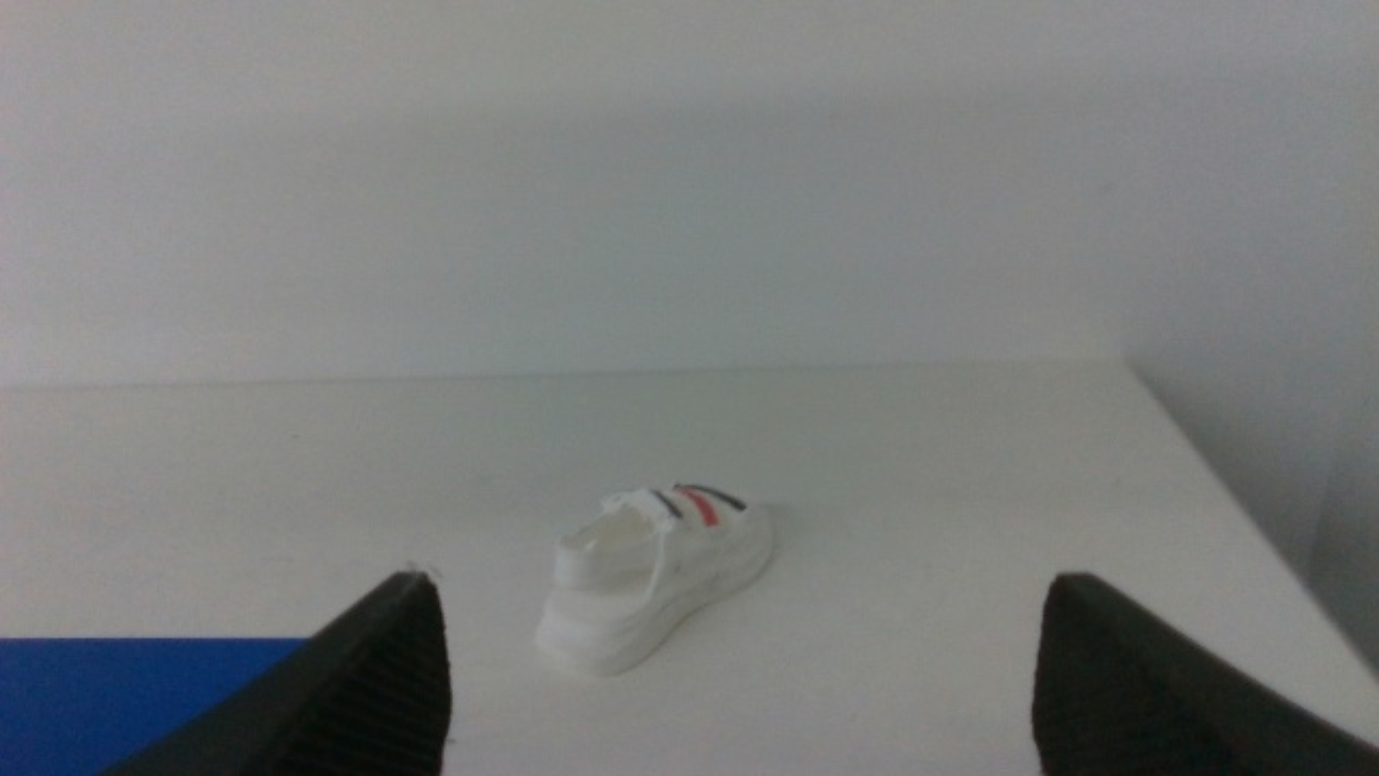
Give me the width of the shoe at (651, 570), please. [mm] 61 mm
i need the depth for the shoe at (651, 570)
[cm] 42.4 cm
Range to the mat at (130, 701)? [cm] 38.4 cm
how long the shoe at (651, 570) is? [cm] 11.3 cm
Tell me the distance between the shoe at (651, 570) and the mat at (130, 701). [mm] 211 mm
